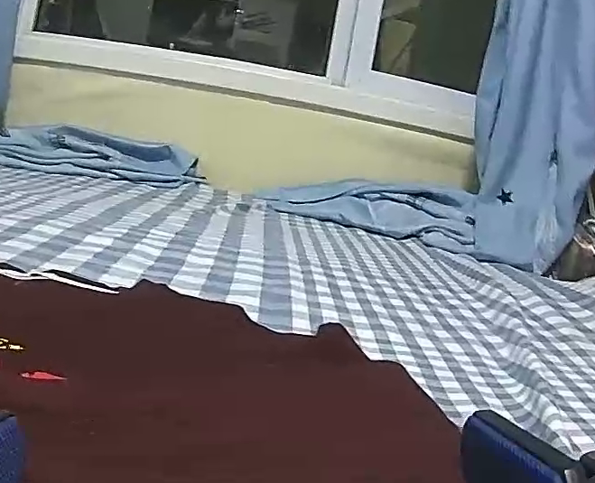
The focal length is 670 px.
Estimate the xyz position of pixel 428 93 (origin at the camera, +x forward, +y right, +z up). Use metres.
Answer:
(1.639, 0.329, 0.368)

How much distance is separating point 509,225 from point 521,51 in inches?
15.18

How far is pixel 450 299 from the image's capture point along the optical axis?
85.7 cm

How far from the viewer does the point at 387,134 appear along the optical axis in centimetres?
161.3

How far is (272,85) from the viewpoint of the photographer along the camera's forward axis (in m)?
1.592

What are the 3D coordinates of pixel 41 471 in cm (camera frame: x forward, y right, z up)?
(25.0, -10.3, -9.4)

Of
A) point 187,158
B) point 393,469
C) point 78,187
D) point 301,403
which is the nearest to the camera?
point 393,469

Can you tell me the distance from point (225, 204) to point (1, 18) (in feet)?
2.240

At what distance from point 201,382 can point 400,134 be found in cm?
127.9

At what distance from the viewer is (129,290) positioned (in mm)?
585

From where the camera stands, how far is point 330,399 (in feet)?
1.323

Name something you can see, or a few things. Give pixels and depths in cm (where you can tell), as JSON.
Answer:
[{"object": "checked bed sheet", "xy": [416, 300]}, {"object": "dark maroon sweatshirt", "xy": [73, 381], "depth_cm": 38.0}]

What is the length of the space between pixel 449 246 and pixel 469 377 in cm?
71.3

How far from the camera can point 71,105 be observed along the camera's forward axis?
1538 millimetres

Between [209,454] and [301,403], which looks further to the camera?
[301,403]

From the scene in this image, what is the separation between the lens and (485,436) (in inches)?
4.67

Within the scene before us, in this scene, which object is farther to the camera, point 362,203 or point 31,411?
point 362,203

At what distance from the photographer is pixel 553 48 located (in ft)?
4.423
